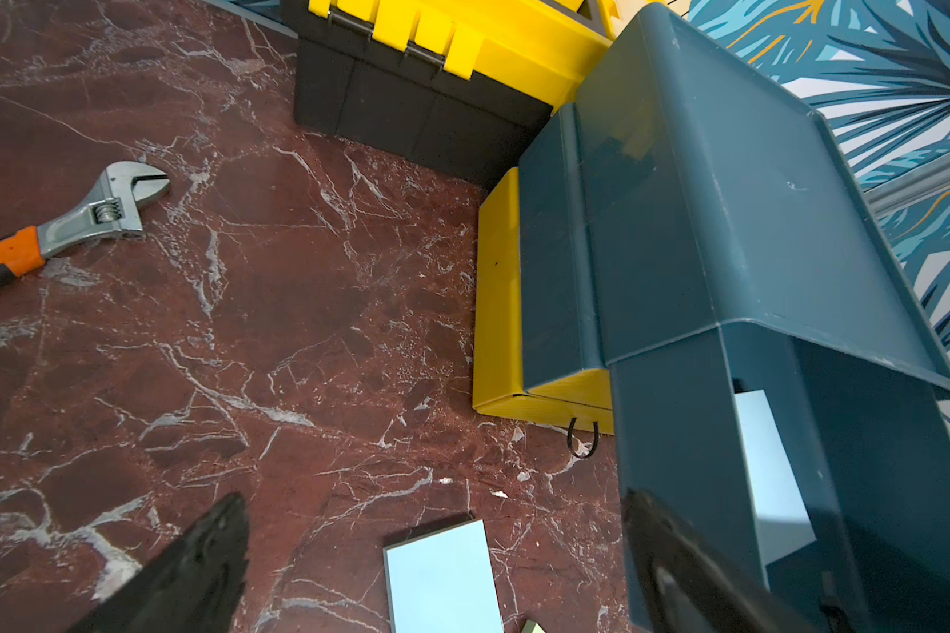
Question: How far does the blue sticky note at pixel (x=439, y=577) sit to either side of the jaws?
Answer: It comes to 0.2cm right.

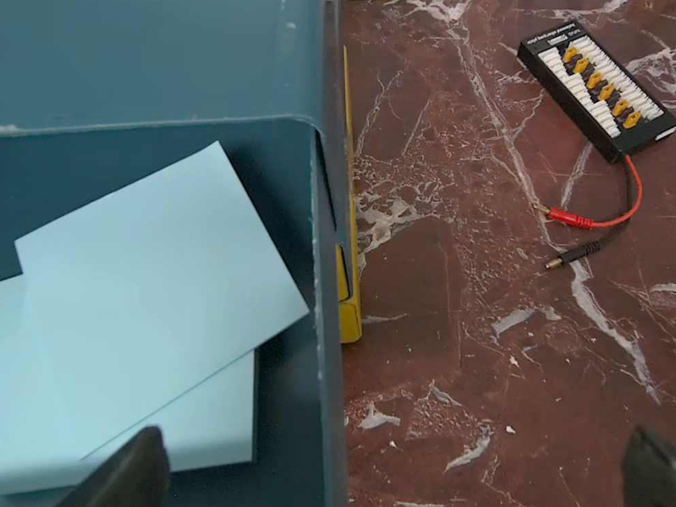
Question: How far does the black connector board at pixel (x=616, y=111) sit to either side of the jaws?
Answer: It comes to 19.4cm right.

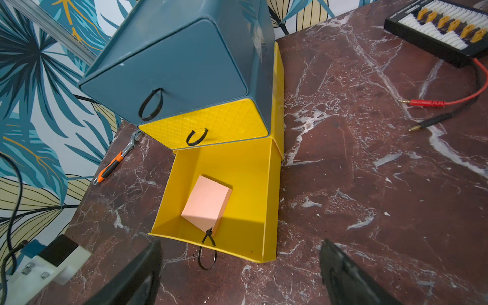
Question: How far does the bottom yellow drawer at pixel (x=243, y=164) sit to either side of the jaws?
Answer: It comes to 0.4cm right.

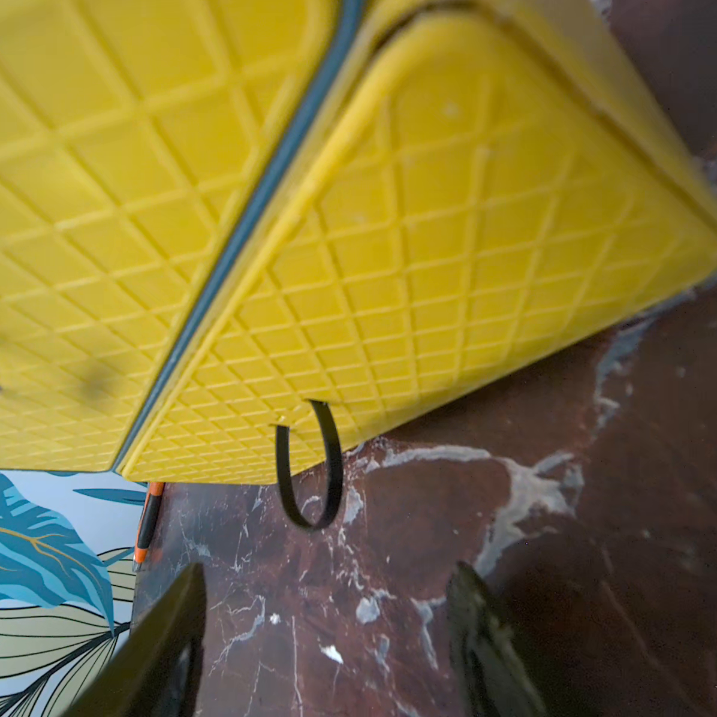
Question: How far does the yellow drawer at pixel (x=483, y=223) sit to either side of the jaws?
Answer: It comes to 2.1cm right.

